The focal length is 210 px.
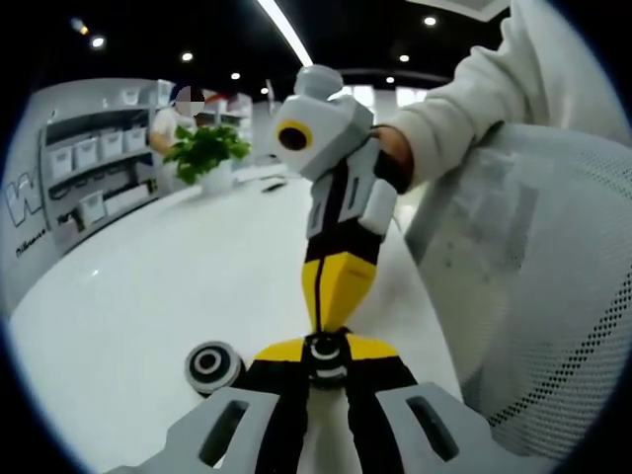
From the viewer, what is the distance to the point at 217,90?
296.4 centimetres

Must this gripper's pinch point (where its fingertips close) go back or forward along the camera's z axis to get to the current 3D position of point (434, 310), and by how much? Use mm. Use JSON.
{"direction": "forward", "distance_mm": 43}

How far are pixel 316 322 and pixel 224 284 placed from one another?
140mm

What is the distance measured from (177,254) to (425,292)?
1.196ft

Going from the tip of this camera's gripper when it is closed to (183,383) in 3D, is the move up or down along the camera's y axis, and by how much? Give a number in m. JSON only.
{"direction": "down", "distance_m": 0.044}

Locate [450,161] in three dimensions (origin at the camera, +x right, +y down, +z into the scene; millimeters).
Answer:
(155, -98, 203)

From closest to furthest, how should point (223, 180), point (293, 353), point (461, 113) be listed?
point (293, 353) < point (461, 113) < point (223, 180)

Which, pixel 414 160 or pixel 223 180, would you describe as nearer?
pixel 414 160

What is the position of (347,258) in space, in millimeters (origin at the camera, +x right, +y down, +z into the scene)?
(14, 8, 114)

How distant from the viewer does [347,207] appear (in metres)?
0.13

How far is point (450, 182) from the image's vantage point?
23.8 cm

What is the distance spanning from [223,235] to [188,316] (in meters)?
0.20

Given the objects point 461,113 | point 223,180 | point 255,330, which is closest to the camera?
point 255,330

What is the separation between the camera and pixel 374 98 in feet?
13.74

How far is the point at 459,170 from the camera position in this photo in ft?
0.74

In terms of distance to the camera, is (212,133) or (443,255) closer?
(443,255)

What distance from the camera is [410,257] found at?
0.786 feet

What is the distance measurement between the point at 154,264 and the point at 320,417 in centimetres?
33.7

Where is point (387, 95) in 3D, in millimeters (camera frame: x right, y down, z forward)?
(1659, -3690, 4100)

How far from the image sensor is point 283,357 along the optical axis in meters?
0.08

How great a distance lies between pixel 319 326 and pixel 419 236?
21.9 centimetres

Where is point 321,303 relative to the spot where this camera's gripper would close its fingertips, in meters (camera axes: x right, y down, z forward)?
(-0.003, -0.023, 0.004)

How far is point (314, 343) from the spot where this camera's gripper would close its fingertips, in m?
0.01

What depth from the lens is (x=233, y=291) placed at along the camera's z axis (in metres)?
0.20

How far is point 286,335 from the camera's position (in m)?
0.15

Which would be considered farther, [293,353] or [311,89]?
[311,89]

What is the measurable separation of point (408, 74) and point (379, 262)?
5194mm
